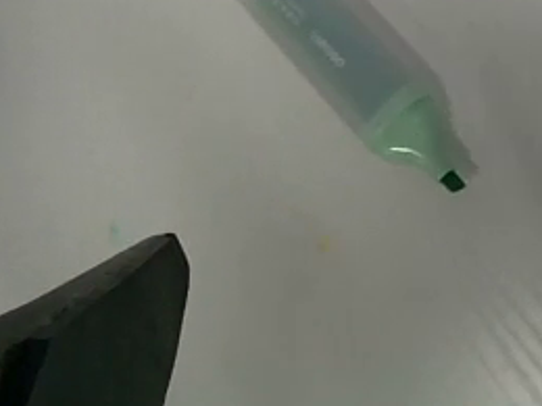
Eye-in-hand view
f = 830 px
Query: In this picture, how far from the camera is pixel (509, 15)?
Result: It's about 21.5 centimeters away.
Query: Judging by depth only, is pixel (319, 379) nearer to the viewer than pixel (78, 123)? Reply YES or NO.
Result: YES
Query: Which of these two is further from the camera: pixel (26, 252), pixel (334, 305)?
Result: Farther: pixel (26, 252)
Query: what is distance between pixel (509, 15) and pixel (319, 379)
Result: It comes to 12.6 centimeters.
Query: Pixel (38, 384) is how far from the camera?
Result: It's roughly 10.1 centimeters from the lens.
